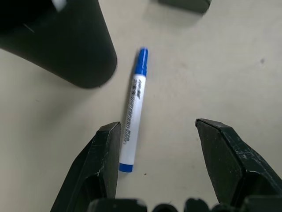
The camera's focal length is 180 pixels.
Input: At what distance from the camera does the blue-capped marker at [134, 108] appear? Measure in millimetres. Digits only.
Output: 171
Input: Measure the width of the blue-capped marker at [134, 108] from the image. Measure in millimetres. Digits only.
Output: 13
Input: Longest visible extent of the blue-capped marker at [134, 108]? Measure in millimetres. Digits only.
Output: 124
